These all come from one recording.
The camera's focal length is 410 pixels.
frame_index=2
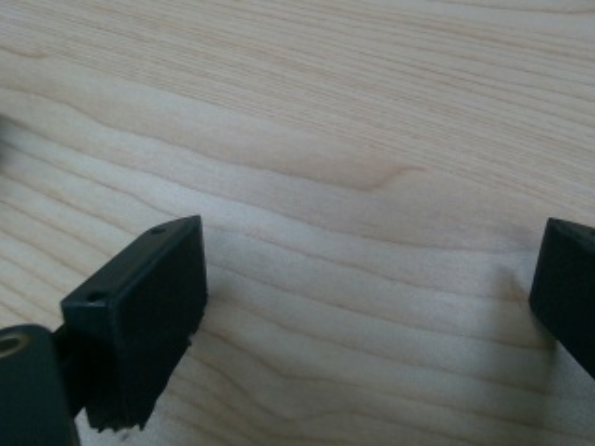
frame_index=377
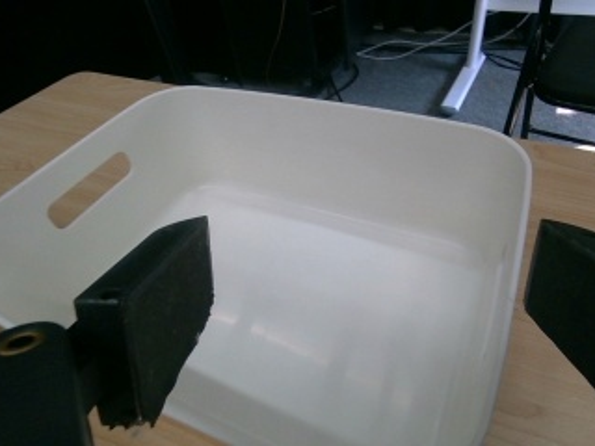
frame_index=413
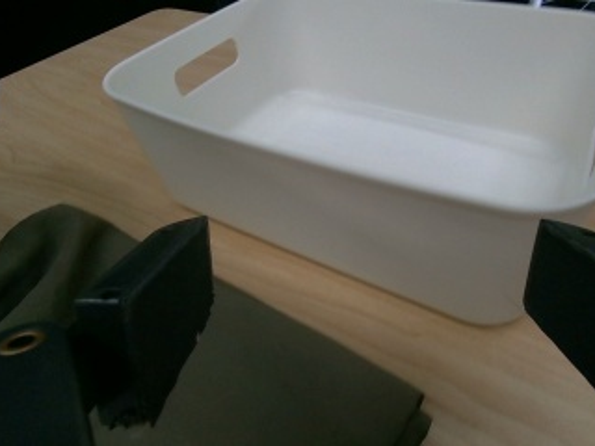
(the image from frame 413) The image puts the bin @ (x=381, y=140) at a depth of 33 centimeters.
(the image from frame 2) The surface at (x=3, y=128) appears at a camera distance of 13 centimeters.
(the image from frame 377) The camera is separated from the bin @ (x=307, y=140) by 29 centimeters.
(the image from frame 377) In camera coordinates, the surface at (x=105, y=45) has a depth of 129 centimeters.
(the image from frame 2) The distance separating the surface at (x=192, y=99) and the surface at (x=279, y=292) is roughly 7 centimeters.
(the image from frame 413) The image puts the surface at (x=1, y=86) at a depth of 51 centimeters.
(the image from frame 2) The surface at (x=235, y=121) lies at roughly 13 centimeters from the camera.
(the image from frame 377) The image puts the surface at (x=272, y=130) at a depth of 31 centimeters.
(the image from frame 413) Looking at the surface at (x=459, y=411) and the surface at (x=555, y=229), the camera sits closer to the surface at (x=555, y=229).
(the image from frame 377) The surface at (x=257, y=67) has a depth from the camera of 158 centimeters.
